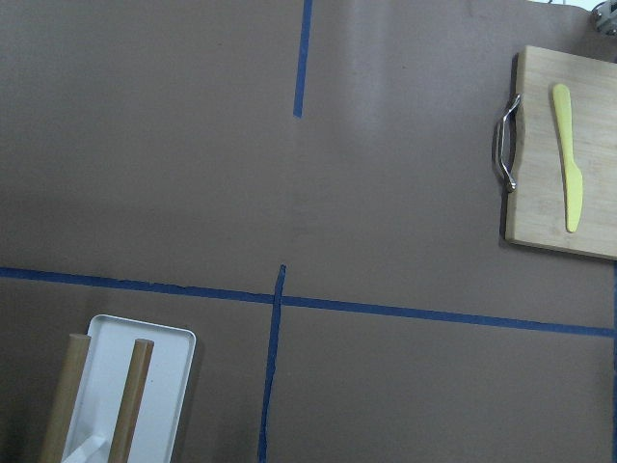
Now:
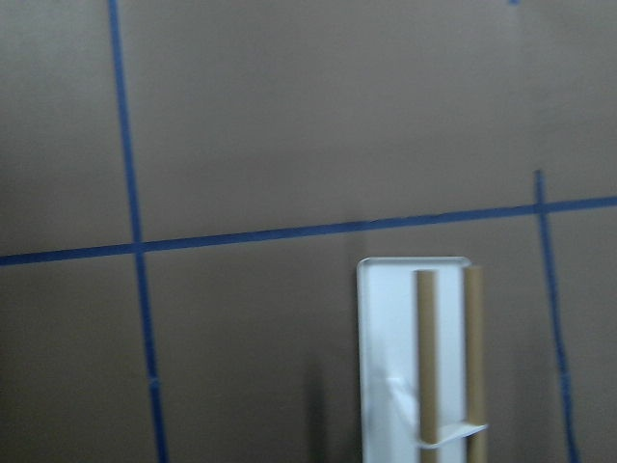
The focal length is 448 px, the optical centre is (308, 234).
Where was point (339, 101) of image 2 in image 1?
[117, 163]
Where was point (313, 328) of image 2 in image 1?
[31, 373]
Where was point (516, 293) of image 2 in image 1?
[237, 375]
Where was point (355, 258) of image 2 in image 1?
[93, 311]
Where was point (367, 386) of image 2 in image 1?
[70, 441]
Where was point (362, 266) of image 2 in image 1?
[95, 321]
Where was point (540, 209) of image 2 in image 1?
[277, 300]
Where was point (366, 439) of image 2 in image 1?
out of view
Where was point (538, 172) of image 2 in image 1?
[283, 266]
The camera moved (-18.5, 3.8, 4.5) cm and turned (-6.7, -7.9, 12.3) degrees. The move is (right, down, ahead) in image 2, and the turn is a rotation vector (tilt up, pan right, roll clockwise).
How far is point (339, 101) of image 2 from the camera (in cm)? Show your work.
In image 1: (117, 163)
Lens distortion: small
Corrected for the turn = (117, 163) rotated by (6.7, 7.9, -12.3) degrees = (167, 148)
Disparity in x = 167 - 339 = -172 px
Pixels from centre = 167 - 308 = -141 px
Depth = (focal length × move right - pixels from centre × move ahead) / disparity = (448 × (-18.5) - (-141) × 4.5) / (-172) = (-8288 - (-634.5)) / (-172) = -7653.5 / (-172) = 44.5 cm
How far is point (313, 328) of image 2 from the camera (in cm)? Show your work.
In image 1: (31, 373)
Lens distortion: small
Corrected for the turn = (31, 373) rotated by (6.7, 7.9, -12.3) degrees = (143, 354)
Disparity in x = 143 - 313 = -170 px
Pixels from centre = 143 - 308 = -165 px
Depth = (focal length × move right - pixels from centre × move ahead) / disparity = (448 × (-18.5) - (-165) × 4.5) / (-170) = (-8288 - (-742.5)) / (-170) = -7545.5 / (-170) = 44.4 cm
